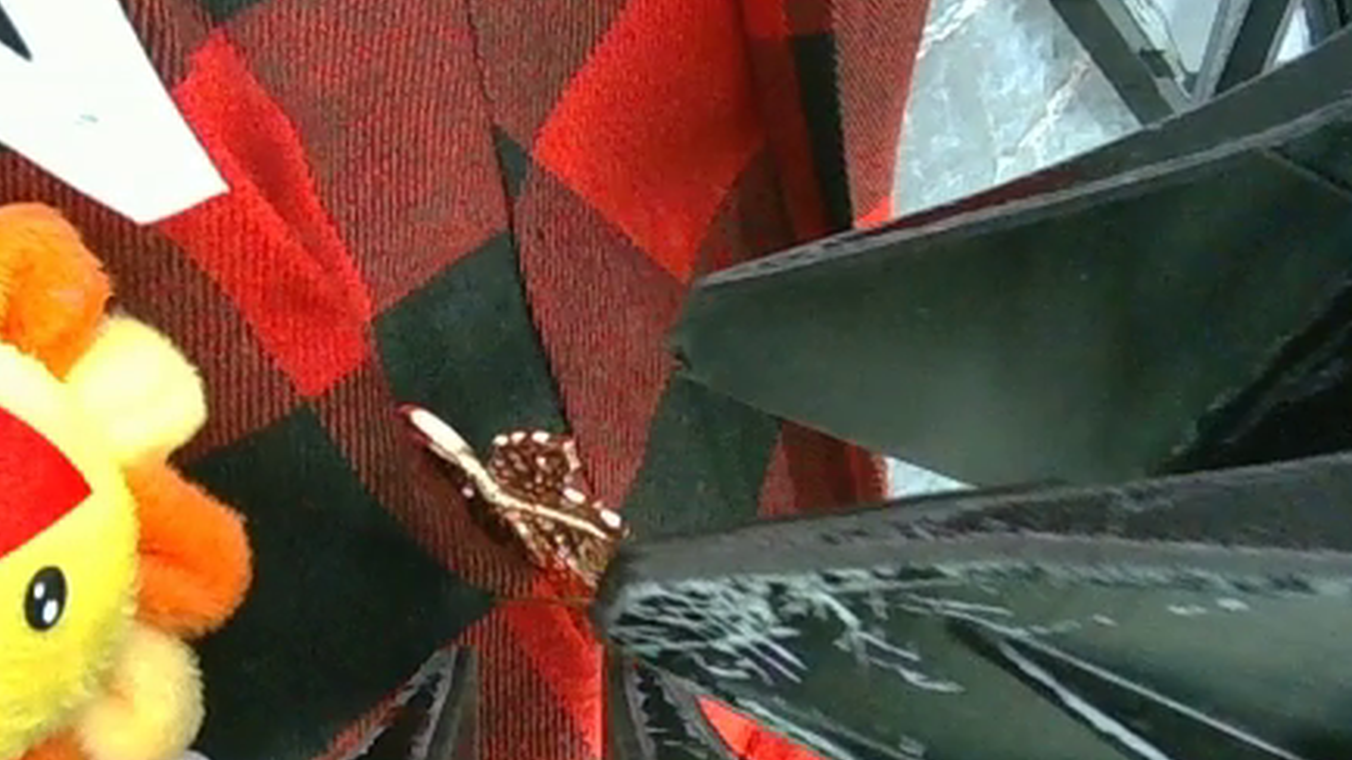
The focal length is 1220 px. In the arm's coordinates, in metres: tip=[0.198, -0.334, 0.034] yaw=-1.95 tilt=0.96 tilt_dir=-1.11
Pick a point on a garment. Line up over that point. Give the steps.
Garment: pixel (313, 116)
Going straight down, the gripper lands at: (458, 649)
Offset right in the picture ≈ -0.017 m
Offset up in the picture ≈ 0.065 m
Picture right, in the arm's axes = (cos(yaw), sin(yaw)) = (cos(-1.95), sin(-1.95)) = (-0.370, -0.929)
Picture up, in the arm's axes = (-sin(yaw), cos(yaw)) = (0.929, -0.370)
Move = offset right × picture right + offset up × picture up = -0.017 × (-0.370, -0.929) + 0.065 × (0.929, -0.370) = (0.067, -0.008) m
Goal = tip + move = (0.198, -0.334) + (0.067, -0.008) = (0.265, -0.342) m
Length of the move = √(0.067² + (-0.008)²) = 0.067 m
Lined up to begin with (within 0.02 m)? 0.067 ≥ 0.02, so no
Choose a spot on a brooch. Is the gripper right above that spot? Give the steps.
Brooch: pixel (540, 499)
Going straight down, the gripper lands at: (458, 649)
Offset right in the picture ≈ 0.012 m
Offset up in the picture ≈ 0.019 m
Picture right, in the arm's axes = (cos(yaw), sin(yaw)) = (cos(-1.95), sin(-1.95)) = (-0.370, -0.929)
Picture up, in the arm's axes = (-sin(yaw), cos(yaw)) = (0.929, -0.370)
Move = offset right × picture right + offset up × picture up = 0.012 × (-0.370, -0.929) + 0.019 × (0.929, -0.370) = (0.013, -0.018) m
Goal = tip + move = (0.198, -0.334) + (0.013, -0.018) = (0.211, -0.352) m
Length of the move = √(0.013² + (-0.018)²) = 0.022 m
Lined up (within 0.02 m)? 0.022 ≥ 0.02, so no
